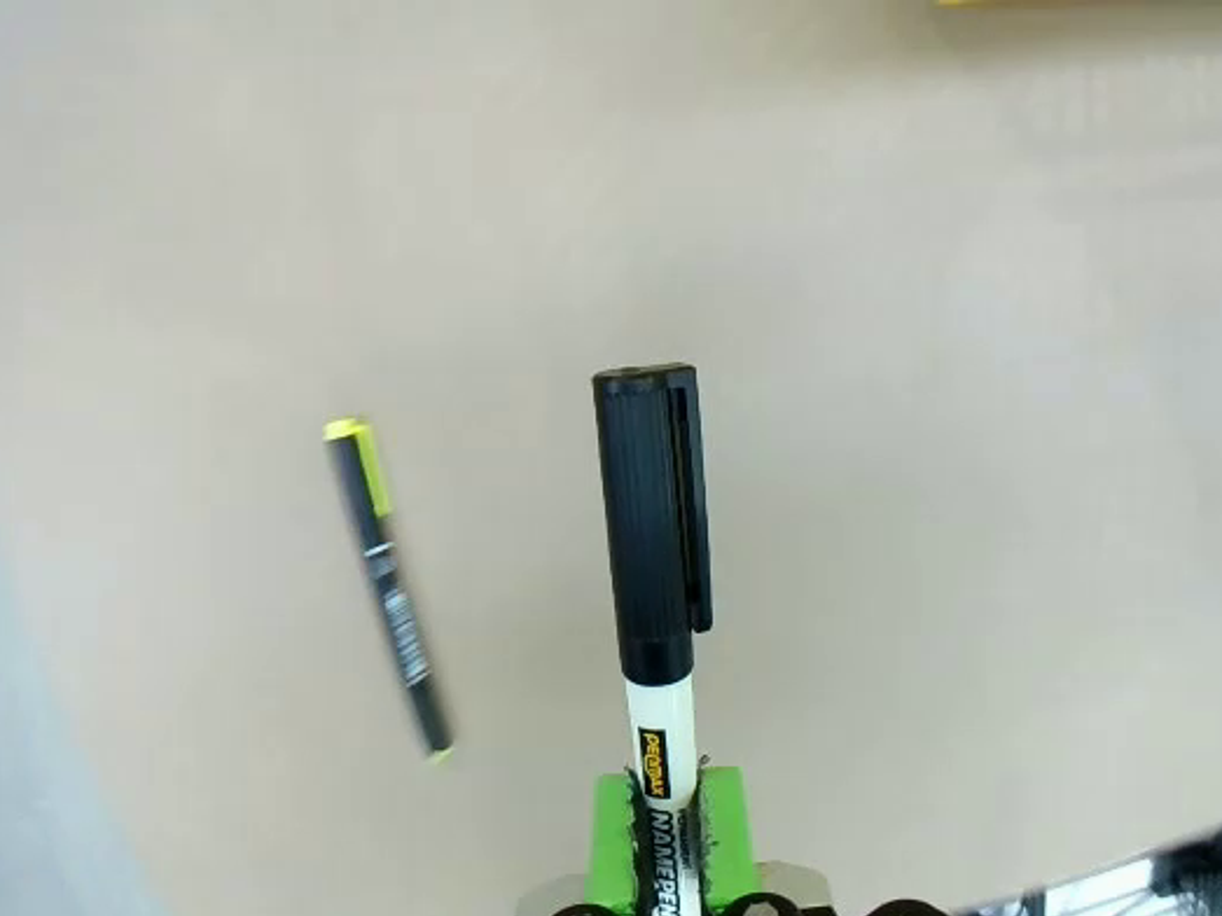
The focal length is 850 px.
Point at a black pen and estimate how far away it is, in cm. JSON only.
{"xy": [349, 433], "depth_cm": 29.0}
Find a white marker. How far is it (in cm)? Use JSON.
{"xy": [646, 407], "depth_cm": 11.3}
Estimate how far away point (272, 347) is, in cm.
28.8
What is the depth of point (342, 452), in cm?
29.2
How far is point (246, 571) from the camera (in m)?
0.315
